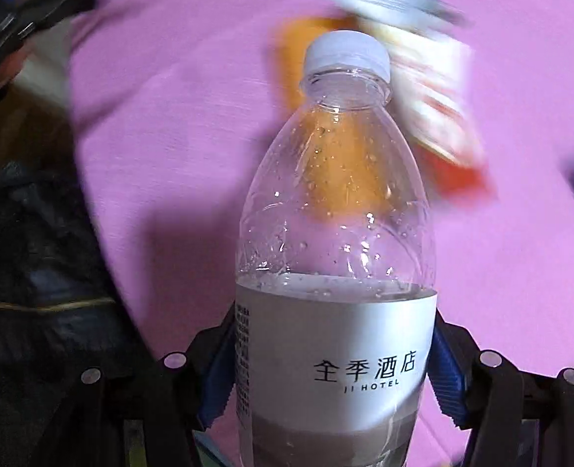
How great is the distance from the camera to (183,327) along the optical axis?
0.17m

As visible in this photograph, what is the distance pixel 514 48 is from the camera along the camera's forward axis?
147 mm

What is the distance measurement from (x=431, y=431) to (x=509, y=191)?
16.4 centimetres

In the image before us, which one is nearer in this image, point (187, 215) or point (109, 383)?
point (109, 383)

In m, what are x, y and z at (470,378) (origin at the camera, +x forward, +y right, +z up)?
(0.068, 0.050, -0.042)

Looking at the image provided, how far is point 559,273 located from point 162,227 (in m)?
0.26

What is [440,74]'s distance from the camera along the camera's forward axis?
0.505 feet

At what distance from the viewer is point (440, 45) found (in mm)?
154

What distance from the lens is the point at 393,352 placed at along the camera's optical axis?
7.3 centimetres

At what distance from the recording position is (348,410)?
0.234 feet

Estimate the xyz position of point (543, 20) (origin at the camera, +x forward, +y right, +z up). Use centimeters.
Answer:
(14.2, 21.2, 18.6)

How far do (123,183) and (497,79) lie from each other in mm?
256

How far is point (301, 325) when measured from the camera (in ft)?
0.24

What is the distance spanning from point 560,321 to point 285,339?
206mm

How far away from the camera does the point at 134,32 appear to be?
17.5cm

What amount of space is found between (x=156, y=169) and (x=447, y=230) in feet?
0.57

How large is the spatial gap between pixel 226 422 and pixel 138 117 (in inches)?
7.93

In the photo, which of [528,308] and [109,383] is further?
[528,308]

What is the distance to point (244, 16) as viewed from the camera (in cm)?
16.7

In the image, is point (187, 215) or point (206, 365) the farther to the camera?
point (187, 215)

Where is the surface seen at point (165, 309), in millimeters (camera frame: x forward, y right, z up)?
(170, -74, -45)
